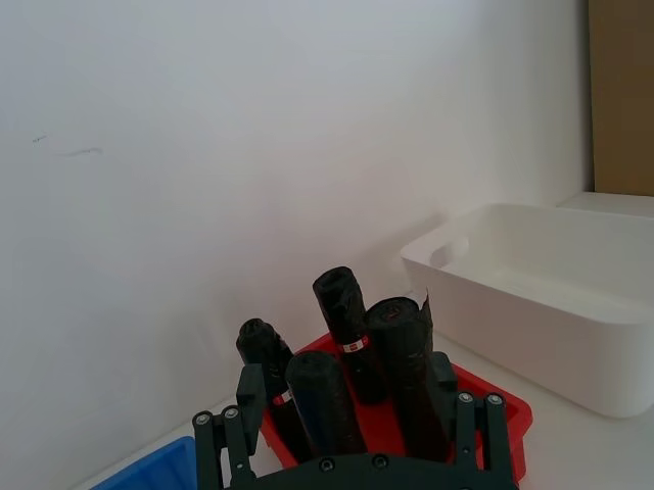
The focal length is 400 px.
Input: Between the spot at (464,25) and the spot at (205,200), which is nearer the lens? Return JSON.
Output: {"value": "spot at (205,200)"}
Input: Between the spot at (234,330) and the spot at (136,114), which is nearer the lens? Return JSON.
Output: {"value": "spot at (136,114)"}
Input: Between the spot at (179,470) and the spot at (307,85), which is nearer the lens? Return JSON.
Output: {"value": "spot at (179,470)"}
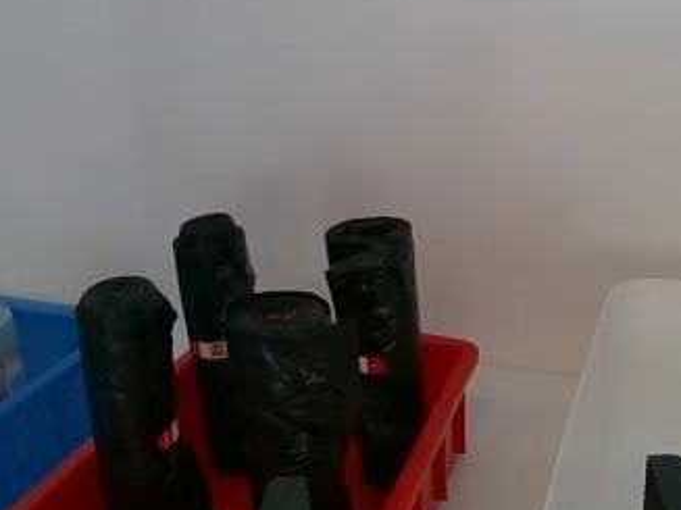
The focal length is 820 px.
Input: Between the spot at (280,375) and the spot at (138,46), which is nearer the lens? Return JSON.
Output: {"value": "spot at (280,375)"}
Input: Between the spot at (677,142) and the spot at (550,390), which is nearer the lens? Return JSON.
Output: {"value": "spot at (677,142)"}
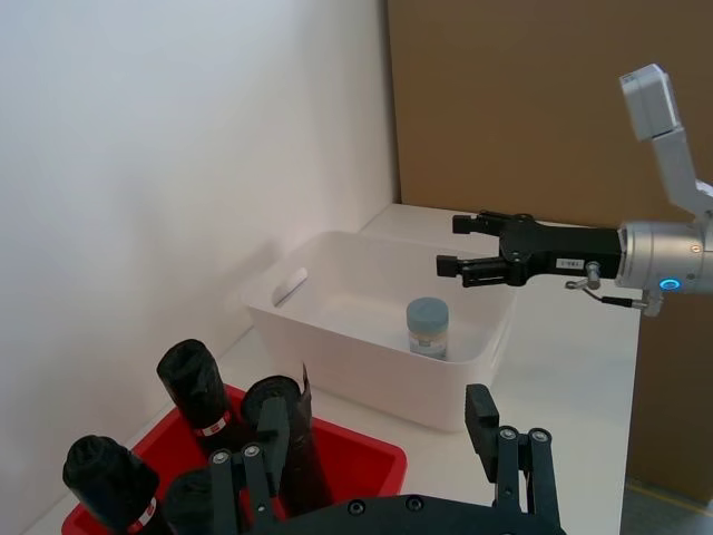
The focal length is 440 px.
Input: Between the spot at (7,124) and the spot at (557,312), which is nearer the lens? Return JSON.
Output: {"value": "spot at (7,124)"}
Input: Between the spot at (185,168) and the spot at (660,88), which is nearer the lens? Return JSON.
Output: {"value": "spot at (660,88)"}
